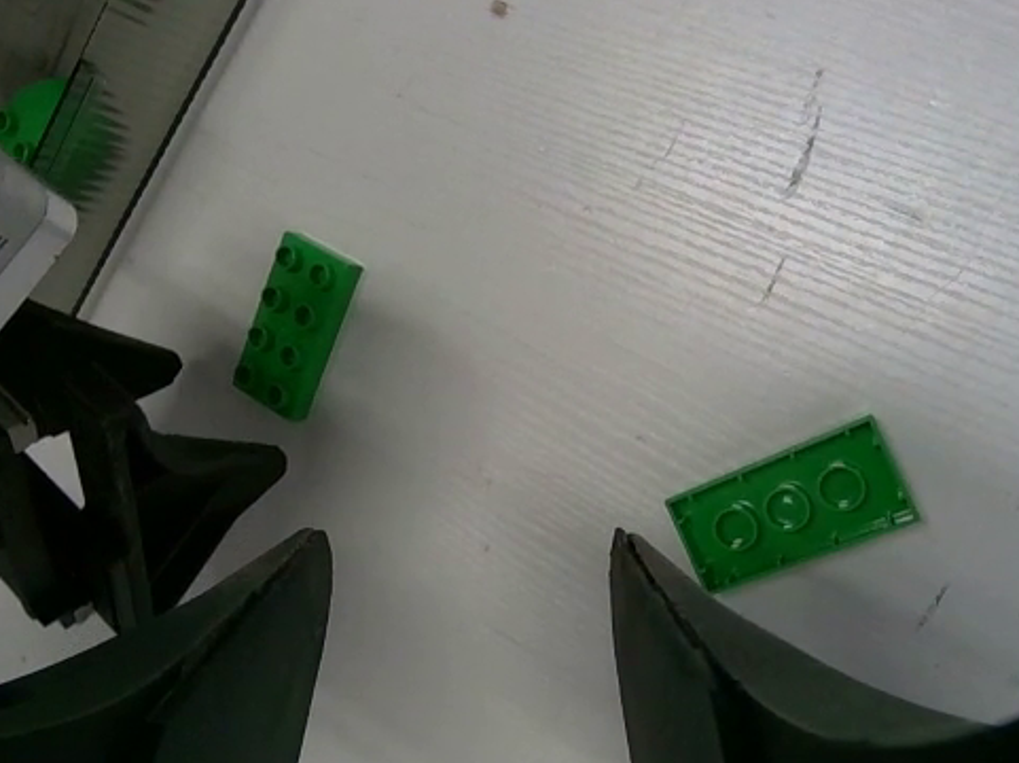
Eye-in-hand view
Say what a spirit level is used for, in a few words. Checking that a surface is level
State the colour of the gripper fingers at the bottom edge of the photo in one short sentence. The gripper fingers are black.
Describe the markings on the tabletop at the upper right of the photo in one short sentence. The tabletop has fine parallel lines like wood grain, with a few dark scratches.
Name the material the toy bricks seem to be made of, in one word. Plastic
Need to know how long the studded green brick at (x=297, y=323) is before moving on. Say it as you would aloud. six centimetres
